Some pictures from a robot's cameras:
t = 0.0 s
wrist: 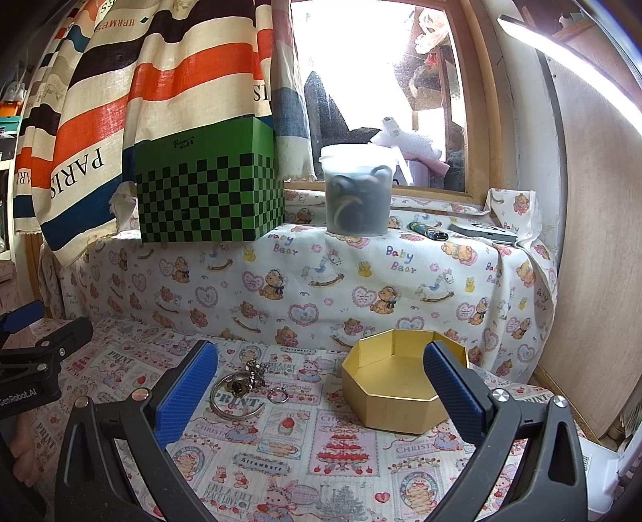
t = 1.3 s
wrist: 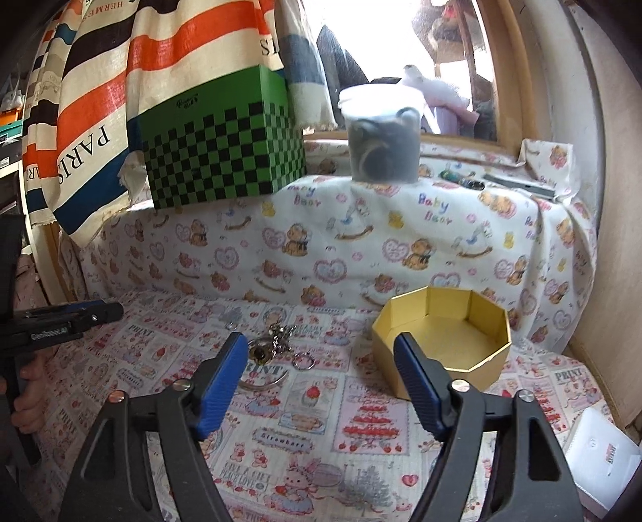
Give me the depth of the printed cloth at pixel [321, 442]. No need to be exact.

It's 14 centimeters away.

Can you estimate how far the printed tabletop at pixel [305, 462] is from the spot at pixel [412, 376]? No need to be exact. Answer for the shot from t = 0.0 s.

That's roughly 15 centimeters.

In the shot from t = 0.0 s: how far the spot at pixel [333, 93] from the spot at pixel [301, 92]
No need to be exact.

Close to 46 centimeters.

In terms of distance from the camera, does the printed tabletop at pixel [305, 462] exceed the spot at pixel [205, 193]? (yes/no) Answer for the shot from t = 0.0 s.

No.

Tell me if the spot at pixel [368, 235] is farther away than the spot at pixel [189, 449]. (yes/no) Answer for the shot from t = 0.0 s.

Yes.

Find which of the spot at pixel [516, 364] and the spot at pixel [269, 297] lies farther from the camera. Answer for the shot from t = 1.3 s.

The spot at pixel [269, 297] is further away.

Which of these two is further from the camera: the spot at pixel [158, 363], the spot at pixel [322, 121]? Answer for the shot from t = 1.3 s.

That would be the spot at pixel [322, 121].

